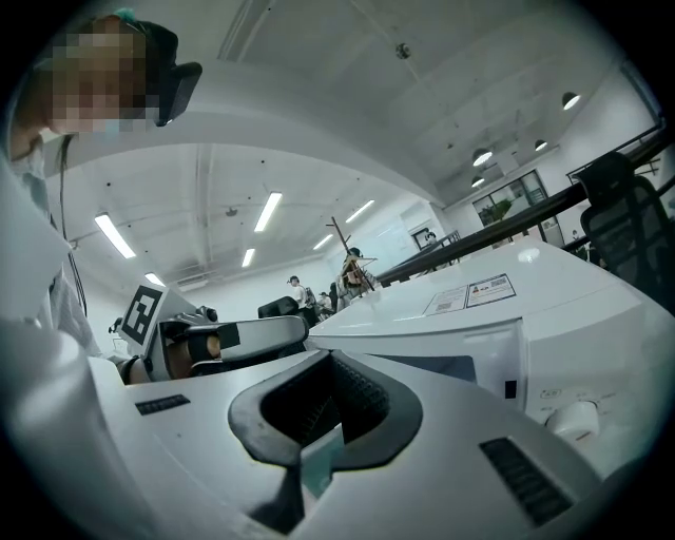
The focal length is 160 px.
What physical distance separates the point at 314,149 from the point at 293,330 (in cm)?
152.4

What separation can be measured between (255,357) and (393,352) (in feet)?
0.45

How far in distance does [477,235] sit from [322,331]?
687mm

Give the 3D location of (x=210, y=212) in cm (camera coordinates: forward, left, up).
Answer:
(270.8, 256.0, 121.1)

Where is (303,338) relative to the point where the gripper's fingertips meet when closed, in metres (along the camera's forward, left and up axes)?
(0.020, 0.019, -0.003)

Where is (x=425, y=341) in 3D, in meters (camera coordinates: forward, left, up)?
(0.128, -0.083, -0.064)

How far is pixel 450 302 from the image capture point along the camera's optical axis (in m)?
0.16

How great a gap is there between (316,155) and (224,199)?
8.475 ft

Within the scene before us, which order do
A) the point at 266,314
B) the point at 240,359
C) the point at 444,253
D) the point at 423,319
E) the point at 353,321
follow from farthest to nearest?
the point at 266,314 → the point at 444,253 → the point at 353,321 → the point at 423,319 → the point at 240,359

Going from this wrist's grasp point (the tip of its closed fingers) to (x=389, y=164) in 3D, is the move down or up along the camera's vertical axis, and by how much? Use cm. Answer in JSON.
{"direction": "up", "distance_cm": 157.3}

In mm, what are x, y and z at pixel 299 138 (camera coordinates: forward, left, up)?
(1009, 273, 1019)

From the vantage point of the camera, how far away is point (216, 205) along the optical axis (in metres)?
2.68

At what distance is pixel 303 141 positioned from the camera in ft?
3.46

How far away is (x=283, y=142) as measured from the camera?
0.98m

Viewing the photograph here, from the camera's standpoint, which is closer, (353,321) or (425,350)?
(425,350)

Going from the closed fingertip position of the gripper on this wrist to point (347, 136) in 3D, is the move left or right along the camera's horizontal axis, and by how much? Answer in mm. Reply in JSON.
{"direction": "right", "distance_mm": 138}

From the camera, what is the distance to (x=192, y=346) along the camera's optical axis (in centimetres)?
10.0

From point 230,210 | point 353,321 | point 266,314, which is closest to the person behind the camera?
point 353,321

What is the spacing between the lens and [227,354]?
0.340 ft

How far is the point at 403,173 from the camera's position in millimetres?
2302

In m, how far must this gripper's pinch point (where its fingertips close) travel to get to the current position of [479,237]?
0.72

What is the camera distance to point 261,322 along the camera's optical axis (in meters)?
0.12

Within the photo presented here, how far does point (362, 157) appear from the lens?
4.955 ft

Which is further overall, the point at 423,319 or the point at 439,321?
the point at 423,319

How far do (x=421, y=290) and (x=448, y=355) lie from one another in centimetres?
16.0

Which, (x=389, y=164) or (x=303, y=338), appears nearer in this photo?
(x=303, y=338)

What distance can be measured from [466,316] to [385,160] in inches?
94.92
